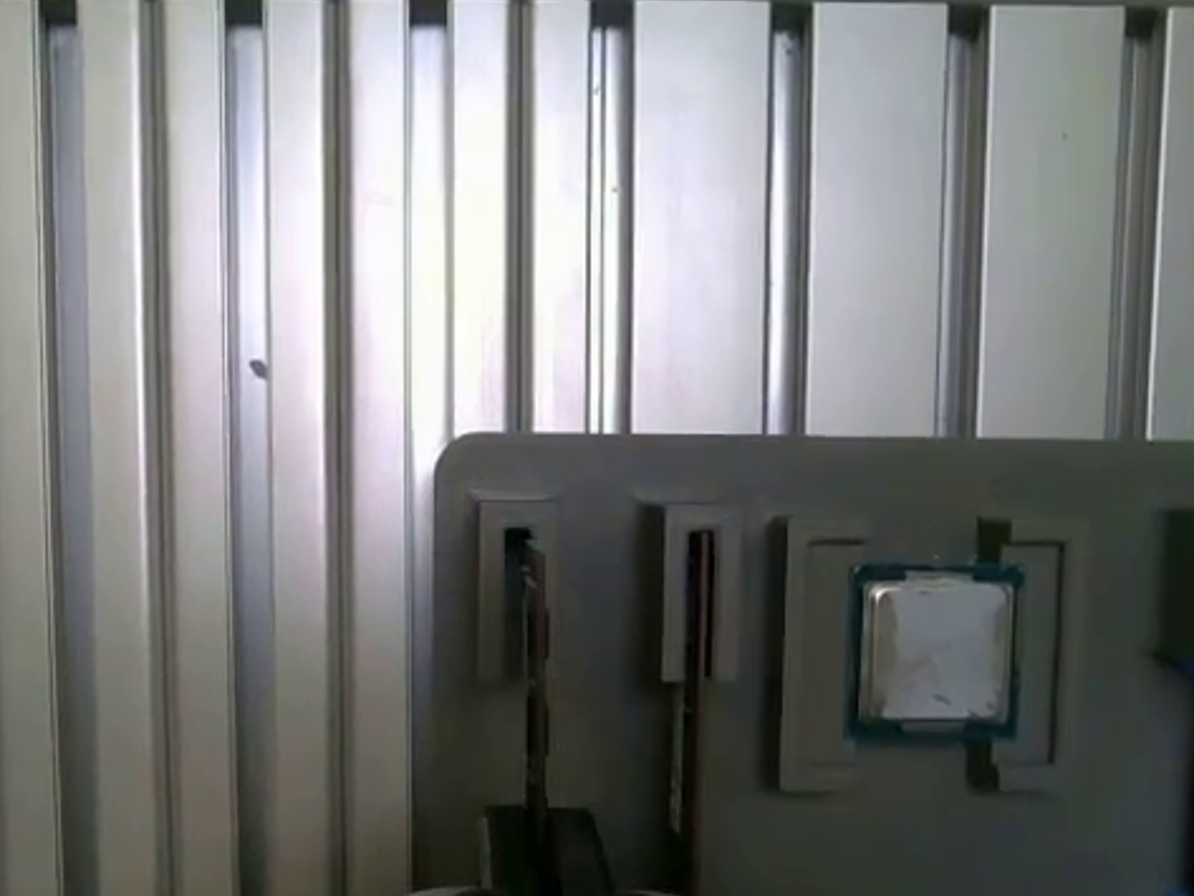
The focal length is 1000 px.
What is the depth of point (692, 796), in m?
0.21
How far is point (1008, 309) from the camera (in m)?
0.22
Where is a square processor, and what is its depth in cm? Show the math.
Pixel: (935, 629)
Opposite edges: (934, 738), (938, 569)
Size in the image = sqrt((938 - 934)^2 + (738 - 569)^2) = 169 px
Real size: about 3.6 cm
Depth = focal length * real size / size in the image = 1000 * 3.6 / 169 = 21.3 cm
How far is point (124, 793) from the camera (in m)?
0.23
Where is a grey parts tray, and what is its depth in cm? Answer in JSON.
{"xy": [1013, 846], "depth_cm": 22.0}
